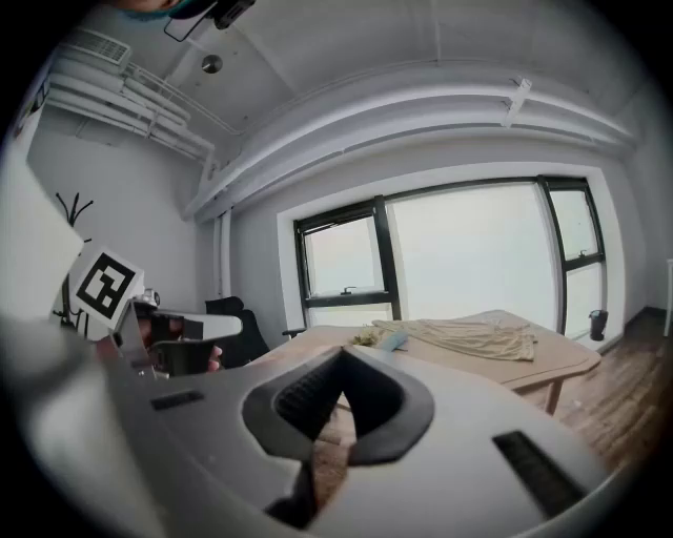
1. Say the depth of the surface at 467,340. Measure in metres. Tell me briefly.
Close to 0.54 metres.
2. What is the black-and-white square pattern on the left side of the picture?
A square fiducial marker
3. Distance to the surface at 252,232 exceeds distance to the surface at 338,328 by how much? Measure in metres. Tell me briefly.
Around 0.49 metres, I think.
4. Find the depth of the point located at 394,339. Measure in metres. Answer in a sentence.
That's 0.69 metres.
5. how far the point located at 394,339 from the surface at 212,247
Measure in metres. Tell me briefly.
approx 2.22 metres
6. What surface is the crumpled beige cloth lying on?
It is lying on a light wooden table.
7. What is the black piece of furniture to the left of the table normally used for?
Sitting on
